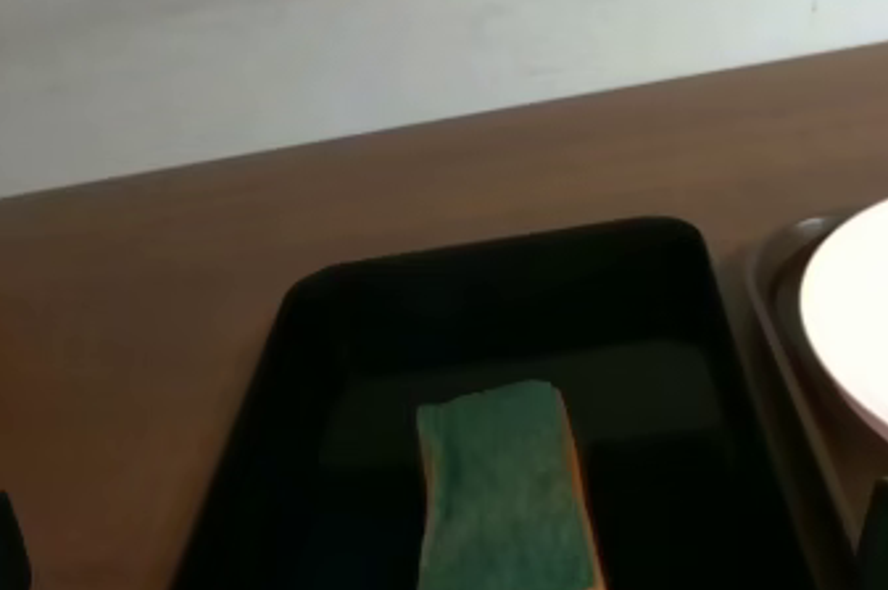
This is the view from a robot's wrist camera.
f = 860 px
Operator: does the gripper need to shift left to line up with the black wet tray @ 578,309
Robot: Nope
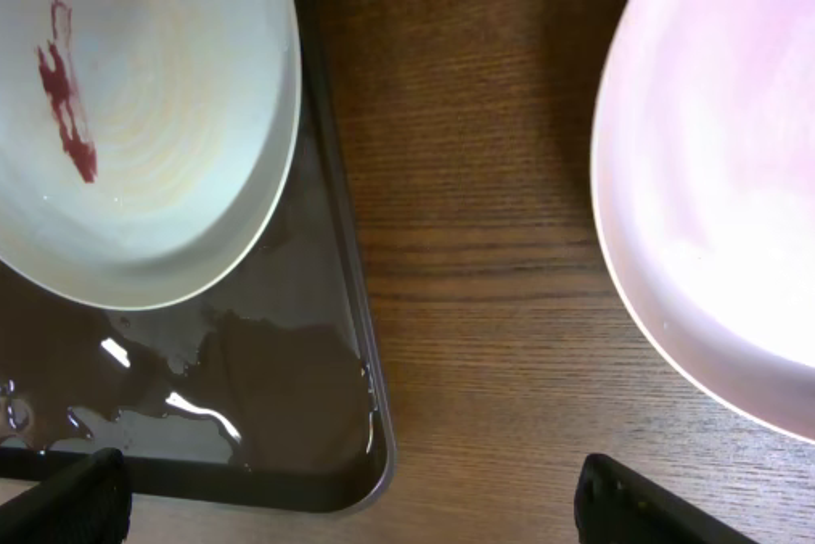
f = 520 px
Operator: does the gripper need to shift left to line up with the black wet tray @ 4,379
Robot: Yep
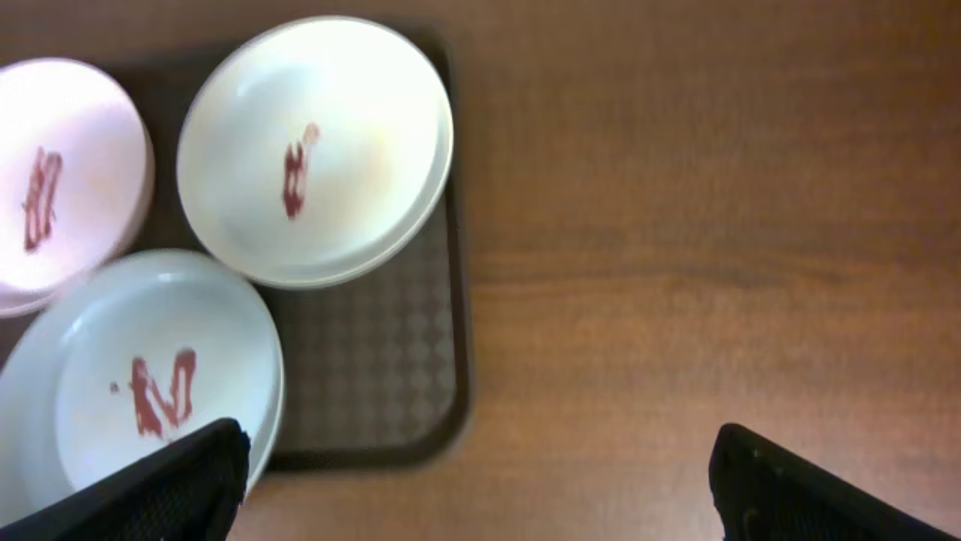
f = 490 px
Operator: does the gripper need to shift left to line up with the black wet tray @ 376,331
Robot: Yep
